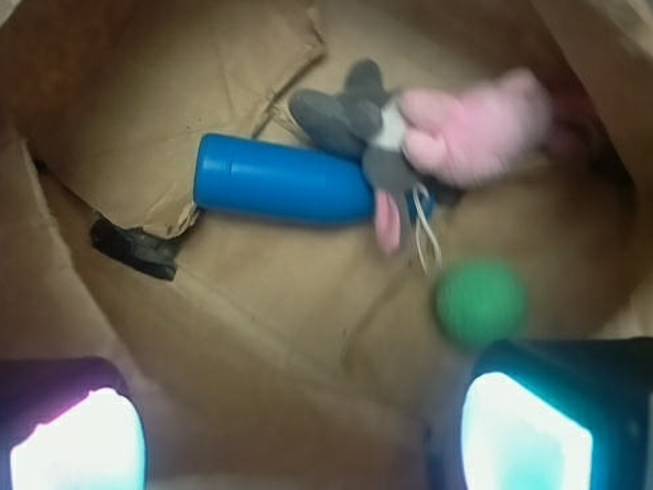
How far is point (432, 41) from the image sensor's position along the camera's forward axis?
0.232m

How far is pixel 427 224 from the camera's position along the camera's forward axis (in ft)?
0.764

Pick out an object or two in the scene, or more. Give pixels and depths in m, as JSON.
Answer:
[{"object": "green ball", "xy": [480, 301], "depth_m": 0.238}, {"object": "blue cylinder", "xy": [277, 181], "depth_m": 0.205}]

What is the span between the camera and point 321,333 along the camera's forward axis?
251 millimetres

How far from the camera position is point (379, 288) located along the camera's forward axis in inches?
9.91

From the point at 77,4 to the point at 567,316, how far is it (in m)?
0.306

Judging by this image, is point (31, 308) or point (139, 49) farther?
point (139, 49)

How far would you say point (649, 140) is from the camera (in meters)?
0.154

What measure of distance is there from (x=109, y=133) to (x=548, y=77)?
9.21 inches

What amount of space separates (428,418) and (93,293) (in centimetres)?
18.5

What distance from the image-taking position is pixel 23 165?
174 millimetres

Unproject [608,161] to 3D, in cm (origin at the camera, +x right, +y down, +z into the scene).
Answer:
(14.1, -4.1, 22.3)

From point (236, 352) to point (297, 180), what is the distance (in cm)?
10.3

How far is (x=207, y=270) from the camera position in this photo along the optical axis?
246 millimetres

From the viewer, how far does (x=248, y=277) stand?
9.75 inches

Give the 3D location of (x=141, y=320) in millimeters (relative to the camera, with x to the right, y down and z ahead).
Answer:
(-95, 39, 220)
